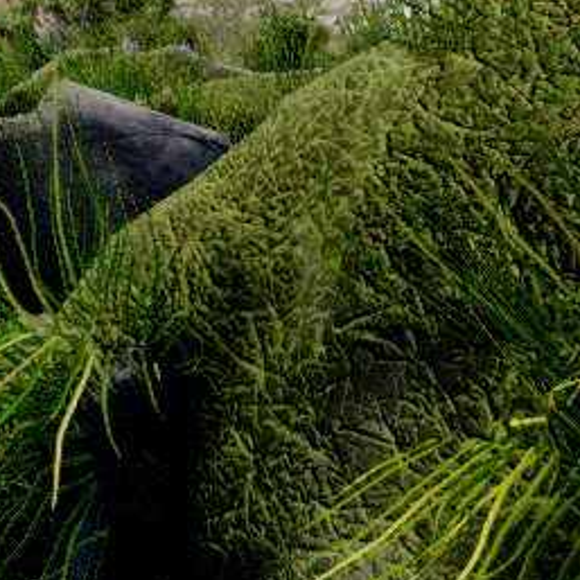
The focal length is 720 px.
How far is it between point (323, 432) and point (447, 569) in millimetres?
436

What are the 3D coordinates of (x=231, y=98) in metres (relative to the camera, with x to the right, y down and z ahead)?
(-0.48, -1.49, 5.63)

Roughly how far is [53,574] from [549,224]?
136 centimetres

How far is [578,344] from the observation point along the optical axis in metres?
1.45

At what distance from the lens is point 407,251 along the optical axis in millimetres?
1667

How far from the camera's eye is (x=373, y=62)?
2.00m

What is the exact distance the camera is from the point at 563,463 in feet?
4.56

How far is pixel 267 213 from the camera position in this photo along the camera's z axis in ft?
6.78

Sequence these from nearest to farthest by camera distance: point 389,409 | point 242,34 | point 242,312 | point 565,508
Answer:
point 565,508 < point 389,409 < point 242,312 < point 242,34

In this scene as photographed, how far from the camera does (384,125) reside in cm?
187

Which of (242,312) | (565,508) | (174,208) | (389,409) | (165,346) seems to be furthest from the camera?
(174,208)

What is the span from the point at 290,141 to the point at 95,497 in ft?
3.67

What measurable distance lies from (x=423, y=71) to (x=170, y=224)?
2.83ft

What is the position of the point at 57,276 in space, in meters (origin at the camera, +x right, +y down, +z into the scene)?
(-1.38, -0.08, 4.13)

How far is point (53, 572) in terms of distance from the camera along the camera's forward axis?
71.4 inches

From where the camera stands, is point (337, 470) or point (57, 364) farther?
point (57, 364)

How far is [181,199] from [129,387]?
2.25ft

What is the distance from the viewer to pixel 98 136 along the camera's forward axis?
175 inches

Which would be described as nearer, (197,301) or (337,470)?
(337,470)

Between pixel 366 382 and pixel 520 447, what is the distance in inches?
15.3

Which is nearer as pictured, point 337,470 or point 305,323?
point 337,470

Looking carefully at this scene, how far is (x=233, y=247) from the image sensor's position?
2.08m

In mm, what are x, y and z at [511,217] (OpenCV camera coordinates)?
(464, -154, 1606)
